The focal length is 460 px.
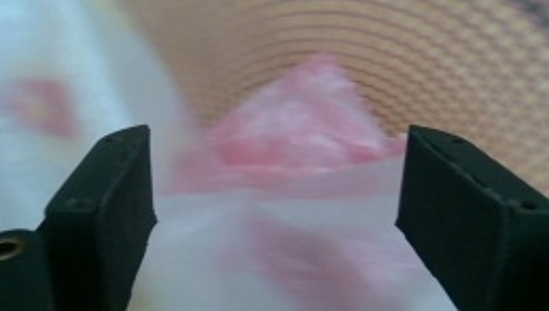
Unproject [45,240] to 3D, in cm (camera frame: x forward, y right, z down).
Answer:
(7.2, -3.7, 1.4)

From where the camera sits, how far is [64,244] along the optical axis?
0.240ft

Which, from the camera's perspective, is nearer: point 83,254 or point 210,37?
point 83,254

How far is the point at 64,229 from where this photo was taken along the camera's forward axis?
7.2 cm

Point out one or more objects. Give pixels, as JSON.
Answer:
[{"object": "bag", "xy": [234, 303]}]

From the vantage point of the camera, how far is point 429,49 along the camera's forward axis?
298 millimetres

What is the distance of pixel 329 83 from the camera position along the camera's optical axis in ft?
1.01

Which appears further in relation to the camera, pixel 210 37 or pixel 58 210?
pixel 210 37

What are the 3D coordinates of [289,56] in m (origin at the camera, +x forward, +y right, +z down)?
(0.310, 0.010, -0.067)

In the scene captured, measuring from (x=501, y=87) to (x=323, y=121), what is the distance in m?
0.11

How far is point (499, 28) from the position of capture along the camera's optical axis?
0.884 ft

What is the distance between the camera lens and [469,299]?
8.8 cm

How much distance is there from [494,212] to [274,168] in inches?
8.61

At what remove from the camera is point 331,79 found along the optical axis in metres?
0.31

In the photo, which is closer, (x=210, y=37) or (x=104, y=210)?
(x=104, y=210)

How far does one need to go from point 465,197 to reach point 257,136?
0.22 meters

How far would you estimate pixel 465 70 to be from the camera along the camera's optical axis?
293 mm

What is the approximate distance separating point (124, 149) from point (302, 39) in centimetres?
23.2
